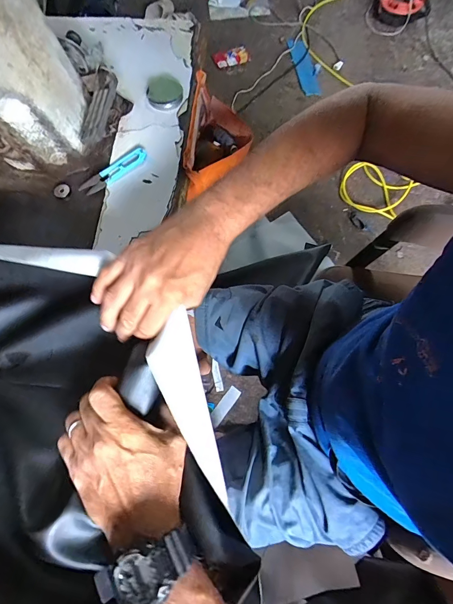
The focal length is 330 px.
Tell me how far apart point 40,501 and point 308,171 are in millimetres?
425

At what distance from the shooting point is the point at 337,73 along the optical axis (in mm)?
1552

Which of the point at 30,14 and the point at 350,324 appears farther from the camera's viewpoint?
the point at 350,324

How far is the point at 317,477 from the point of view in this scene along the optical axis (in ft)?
1.610

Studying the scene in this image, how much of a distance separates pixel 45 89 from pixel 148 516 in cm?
45.9

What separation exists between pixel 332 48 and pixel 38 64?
1.658 metres

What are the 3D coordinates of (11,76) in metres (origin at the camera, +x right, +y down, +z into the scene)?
(-0.215, -0.225, 0.335)

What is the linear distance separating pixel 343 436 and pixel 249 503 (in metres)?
0.187

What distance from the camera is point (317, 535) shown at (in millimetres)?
503

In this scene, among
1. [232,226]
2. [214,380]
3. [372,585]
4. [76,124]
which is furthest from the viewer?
[214,380]

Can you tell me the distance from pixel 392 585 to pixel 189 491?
822 millimetres

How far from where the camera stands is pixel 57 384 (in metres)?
0.369

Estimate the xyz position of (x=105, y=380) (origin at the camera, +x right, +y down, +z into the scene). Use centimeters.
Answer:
(-11.8, 7.7, 32.8)

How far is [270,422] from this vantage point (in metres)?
0.578

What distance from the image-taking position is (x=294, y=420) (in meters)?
0.518

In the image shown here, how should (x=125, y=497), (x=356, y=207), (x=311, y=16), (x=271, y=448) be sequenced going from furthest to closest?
1. (x=311, y=16)
2. (x=356, y=207)
3. (x=271, y=448)
4. (x=125, y=497)

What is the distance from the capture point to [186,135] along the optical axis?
50.2 centimetres

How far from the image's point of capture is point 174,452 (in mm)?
321

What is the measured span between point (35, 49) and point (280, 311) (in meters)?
0.461

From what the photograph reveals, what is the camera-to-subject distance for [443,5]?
5.284 ft

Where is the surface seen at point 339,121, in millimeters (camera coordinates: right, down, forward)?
(118, -189, 351)

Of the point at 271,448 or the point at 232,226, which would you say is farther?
the point at 271,448

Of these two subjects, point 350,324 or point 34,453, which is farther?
point 350,324
